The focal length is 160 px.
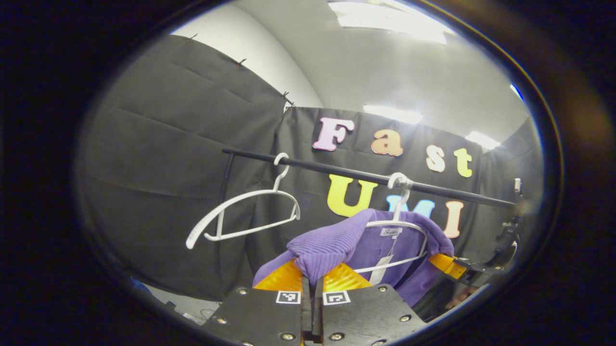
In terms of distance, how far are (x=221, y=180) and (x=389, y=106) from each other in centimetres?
333.2

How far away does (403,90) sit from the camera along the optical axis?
6.325 ft

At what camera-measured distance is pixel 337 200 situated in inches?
39.40

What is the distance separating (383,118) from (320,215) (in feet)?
3.357

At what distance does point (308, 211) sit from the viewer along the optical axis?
1005 millimetres

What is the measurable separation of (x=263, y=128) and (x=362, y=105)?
2.670 meters

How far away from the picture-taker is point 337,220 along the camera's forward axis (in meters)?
0.948

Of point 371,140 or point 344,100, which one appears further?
point 344,100

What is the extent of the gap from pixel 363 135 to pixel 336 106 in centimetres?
260.2

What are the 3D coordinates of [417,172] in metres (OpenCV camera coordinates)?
(0.774, -0.021, 0.897)

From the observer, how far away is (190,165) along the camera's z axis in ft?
2.208

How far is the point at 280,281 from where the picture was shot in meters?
0.078

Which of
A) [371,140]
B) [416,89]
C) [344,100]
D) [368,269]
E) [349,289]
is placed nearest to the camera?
[349,289]

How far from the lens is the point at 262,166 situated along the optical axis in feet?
3.689

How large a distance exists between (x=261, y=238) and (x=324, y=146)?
35.91 inches

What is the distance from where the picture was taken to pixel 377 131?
1090 millimetres

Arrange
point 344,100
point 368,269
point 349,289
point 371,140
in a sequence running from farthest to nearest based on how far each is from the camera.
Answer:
point 344,100 → point 371,140 → point 368,269 → point 349,289

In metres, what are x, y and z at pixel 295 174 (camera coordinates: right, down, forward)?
(-0.092, -0.010, 1.109)

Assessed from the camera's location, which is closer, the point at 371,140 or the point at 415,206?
the point at 415,206

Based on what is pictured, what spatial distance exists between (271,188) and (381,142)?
90.8 centimetres

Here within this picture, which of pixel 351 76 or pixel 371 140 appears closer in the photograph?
pixel 371 140

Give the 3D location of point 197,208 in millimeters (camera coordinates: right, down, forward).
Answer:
(-657, 225, 717)

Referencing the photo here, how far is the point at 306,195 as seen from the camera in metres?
1.047
